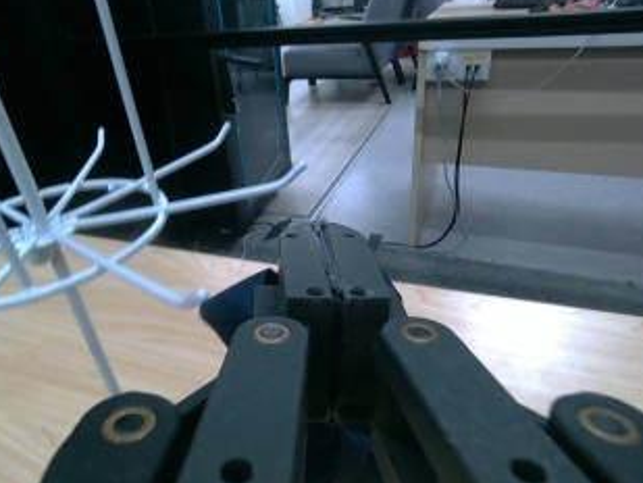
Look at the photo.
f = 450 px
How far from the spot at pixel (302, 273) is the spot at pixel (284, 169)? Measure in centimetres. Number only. 207.9
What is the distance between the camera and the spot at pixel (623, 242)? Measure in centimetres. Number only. 159.8
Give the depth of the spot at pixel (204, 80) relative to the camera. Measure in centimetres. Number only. 133.3
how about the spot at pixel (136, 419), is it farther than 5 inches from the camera nope
